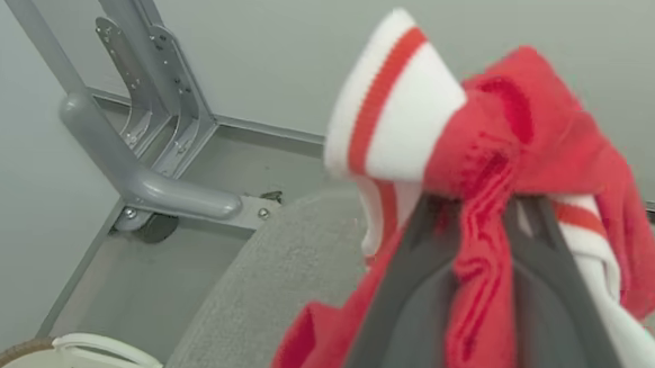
**Question:** depth from camera for the spot at (104, 278)
Round it. Don't use digits.
**Answer:** seventy-four centimetres

**Question:** distance camera the spot at (261, 16)
Round it. Don't use digits.
**Answer:** sixty-nine centimetres

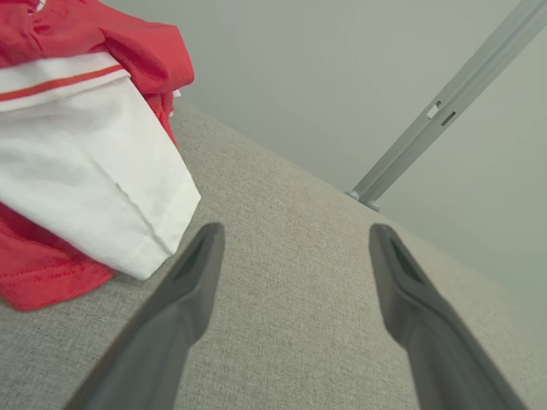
**Question:** depth from camera for the spot at (524, 64)
Round it. Don't use digits.
**Answer:** sixty-six centimetres

**Question:** distance camera the spot at (434, 355)
Round it. Don't use digits.
**Answer:** seven centimetres

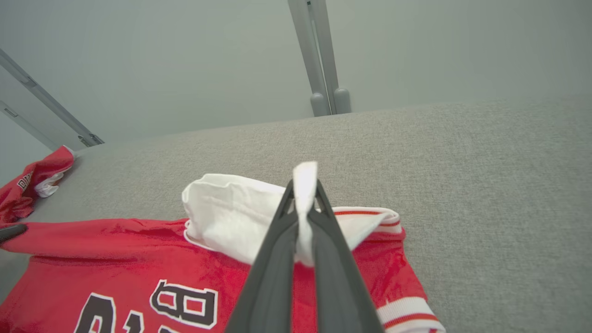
**Question:** depth from camera for the metal post @ (324, 54)
Round it. Don't use digits.
**Answer:** fifty-five centimetres

**Question:** distance camera the spot at (515, 278)
Round it. Don't use digits.
**Answer:** fourteen centimetres

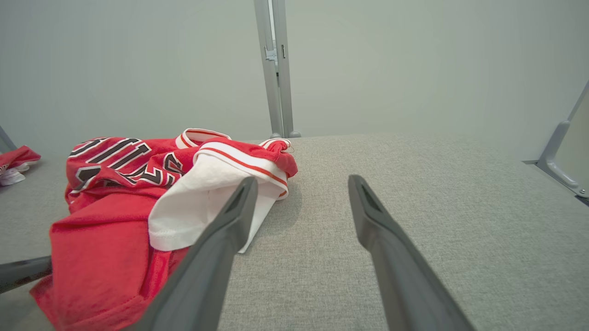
**Question:** depth from camera for the metal post @ (276, 69)
Round it. Don't use digits.
**Answer:** sixty-seven centimetres

**Question:** distance camera the spot at (289, 124)
Round it. Don't use digits.
**Answer:** seventy-six centimetres

